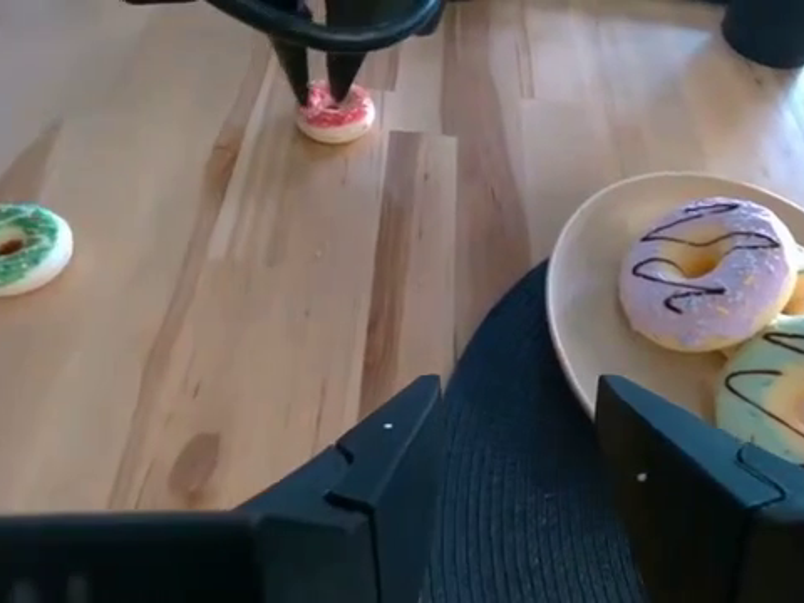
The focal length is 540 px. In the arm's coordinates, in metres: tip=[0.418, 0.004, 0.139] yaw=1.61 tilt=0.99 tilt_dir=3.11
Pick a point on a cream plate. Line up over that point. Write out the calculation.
Cream plate: pixel (598, 344)
Spot straight below the gripper: (467, 547)
Error right in the picture: about 0.066 m
Error up in the picture: about 0.096 m
Picture right, in the arm's axes = (cos(yaw), sin(yaw)) = (cos(1.61), sin(1.61)) = (-0.039, 0.999)
Picture up, in the arm's axes = (-sin(yaw), cos(yaw)) = (-0.999, -0.039)
Move = error right * picture right + error up * picture up = 0.066 * (-0.039, 0.999) + 0.096 * (-0.999, -0.039) = (-0.098, 0.062) m
New position = tip + move = (0.418, 0.004) + (-0.098, 0.062) = (0.320, 0.066) m
Length of the move = sqrt((-0.098)^2 + 0.062^2) = 0.116 m
Lined up before moving (within 0.02 m)? 0.116 >= 0.02, so no
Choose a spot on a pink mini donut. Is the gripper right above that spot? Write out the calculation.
Pink mini donut: pixel (330, 123)
Spot straight below the gripper: (467, 547)
Error right in the picture: about -0.089 m
Error up in the picture: about 0.237 m
Picture right, in the arm's axes = (cos(yaw), sin(yaw)) = (cos(1.61), sin(1.61)) = (-0.039, 0.999)
Picture up, in the arm's axes = (-sin(yaw), cos(yaw)) = (-0.999, -0.039)
Move = error right * picture right + error up * picture up = -0.089 * (-0.039, 0.999) + 0.237 * (-0.999, -0.039) = (-0.233, -0.098) m
New position = tip + move = (0.418, 0.004) + (-0.233, -0.098) = (0.185, -0.094) m
Length of the move = sqrt((-0.233)^2 + (-0.098)^2) = 0.253 m
Lined up (within 0.02 m)? 0.253 >= 0.02, so no
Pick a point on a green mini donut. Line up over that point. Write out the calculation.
Green mini donut: pixel (7, 250)
Spot straight below the gripper: (467, 547)
Error right in the picture: about -0.226 m
Error up in the picture: about 0.124 m
Picture right, in the arm's axes = (cos(yaw), sin(yaw)) = (cos(1.61), sin(1.61)) = (-0.039, 0.999)
Picture up, in the arm's axes = (-sin(yaw), cos(yaw)) = (-0.999, -0.039)
Move = error right * picture right + error up * picture up = -0.226 * (-0.039, 0.999) + 0.124 * (-0.999, -0.039) = (-0.115, -0.231) m
New position = tip + move = (0.418, 0.004) + (-0.115, -0.231) = (0.303, -0.227) m
Length of the move = sqrt((-0.115)^2 + (-0.231)^2) = 0.258 m
Lined up before moving (within 0.02 m)? 0.258 >= 0.02, so no
